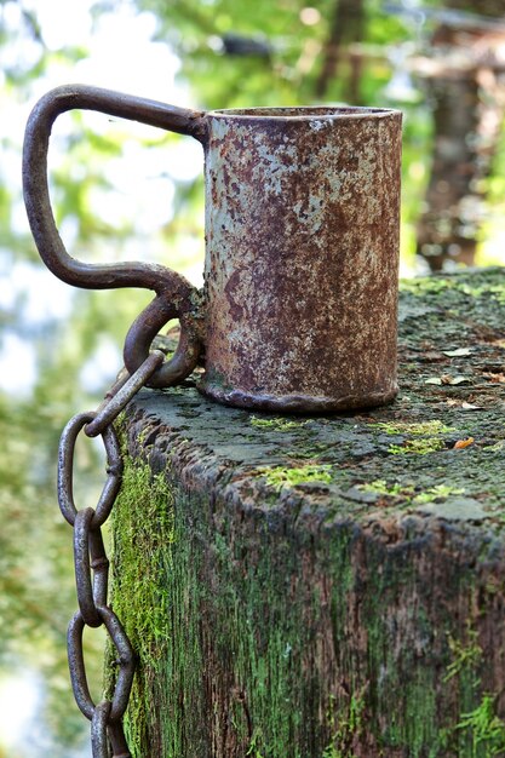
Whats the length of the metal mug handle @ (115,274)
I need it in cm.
13.1 cm
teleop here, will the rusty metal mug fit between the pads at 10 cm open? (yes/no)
no
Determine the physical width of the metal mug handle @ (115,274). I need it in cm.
8.3 cm
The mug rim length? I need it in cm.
8.4 cm
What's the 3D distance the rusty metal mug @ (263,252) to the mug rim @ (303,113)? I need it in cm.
8.0 cm
